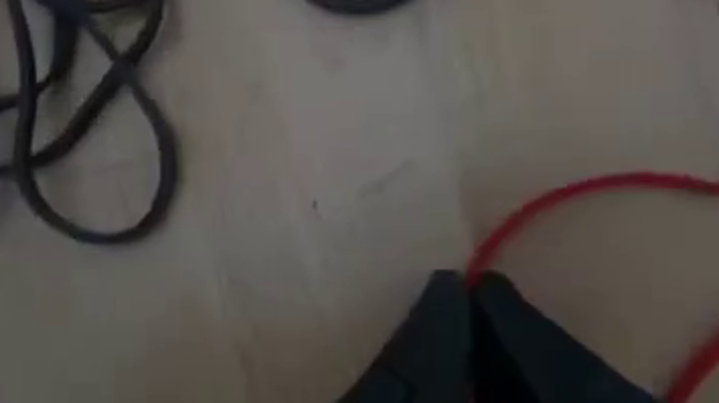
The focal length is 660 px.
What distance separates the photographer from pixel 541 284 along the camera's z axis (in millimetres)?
110

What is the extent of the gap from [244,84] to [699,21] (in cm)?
8.0

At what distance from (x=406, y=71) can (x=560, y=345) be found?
5.7 cm

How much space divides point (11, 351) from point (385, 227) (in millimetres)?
72

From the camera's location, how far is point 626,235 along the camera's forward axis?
109mm

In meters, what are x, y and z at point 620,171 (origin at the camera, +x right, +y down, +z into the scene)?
(0.045, -0.005, 0.109)

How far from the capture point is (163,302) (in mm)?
120

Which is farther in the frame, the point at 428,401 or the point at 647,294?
the point at 647,294

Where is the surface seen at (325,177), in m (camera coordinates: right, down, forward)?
(-0.006, -0.004, 0.117)

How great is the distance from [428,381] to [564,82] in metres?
0.064

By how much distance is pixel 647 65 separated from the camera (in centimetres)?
10.9

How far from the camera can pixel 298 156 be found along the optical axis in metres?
0.118

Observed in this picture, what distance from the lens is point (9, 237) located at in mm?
124

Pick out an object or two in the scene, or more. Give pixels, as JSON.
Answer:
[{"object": "thin red rubber band", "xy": [717, 187]}]

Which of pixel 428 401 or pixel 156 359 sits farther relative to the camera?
pixel 156 359

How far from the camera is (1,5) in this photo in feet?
0.415

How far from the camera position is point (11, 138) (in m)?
0.125
